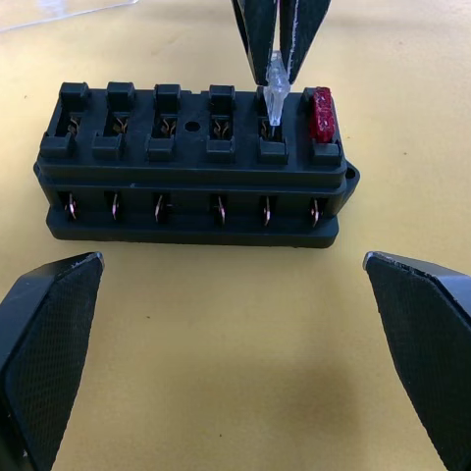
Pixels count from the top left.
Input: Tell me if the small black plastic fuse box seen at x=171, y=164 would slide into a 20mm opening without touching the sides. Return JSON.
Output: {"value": false}
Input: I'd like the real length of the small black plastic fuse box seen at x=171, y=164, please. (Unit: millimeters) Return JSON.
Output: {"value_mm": 104}
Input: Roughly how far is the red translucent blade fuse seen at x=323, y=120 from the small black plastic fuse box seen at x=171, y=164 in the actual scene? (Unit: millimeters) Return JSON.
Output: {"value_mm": 48}
